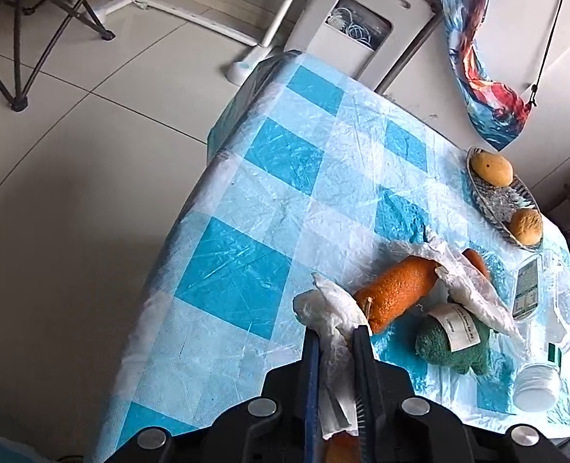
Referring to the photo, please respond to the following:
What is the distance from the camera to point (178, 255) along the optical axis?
0.609ft

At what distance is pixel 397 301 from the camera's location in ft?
0.694

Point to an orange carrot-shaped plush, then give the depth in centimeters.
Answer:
[395, 291], 21.2 centimeters

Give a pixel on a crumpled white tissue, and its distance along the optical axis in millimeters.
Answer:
[330,312], 118 millimeters

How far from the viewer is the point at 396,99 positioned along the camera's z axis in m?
1.182

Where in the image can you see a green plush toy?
(456, 344)

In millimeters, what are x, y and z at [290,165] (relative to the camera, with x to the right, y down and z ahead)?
(3, -49, 262)

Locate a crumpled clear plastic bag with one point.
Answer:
(467, 285)

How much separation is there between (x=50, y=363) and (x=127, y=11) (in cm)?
117.7

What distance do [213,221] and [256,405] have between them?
14.1cm

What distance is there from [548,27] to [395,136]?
1.018 meters

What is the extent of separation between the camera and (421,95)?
44.84 inches

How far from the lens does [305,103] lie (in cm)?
31.6

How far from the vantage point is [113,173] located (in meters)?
0.699

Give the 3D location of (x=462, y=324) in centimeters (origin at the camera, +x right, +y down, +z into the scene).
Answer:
(11.8, 6.2, 21.4)

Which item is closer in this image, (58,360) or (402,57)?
(58,360)

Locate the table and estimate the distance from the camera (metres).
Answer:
(239, 218), 0.217 metres

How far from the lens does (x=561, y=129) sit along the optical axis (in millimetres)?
1042

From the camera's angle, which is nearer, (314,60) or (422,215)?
(422,215)

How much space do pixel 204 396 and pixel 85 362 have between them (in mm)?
463

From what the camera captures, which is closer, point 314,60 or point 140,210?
point 314,60

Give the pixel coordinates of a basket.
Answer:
[499,199]

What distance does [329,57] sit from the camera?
1.125 metres
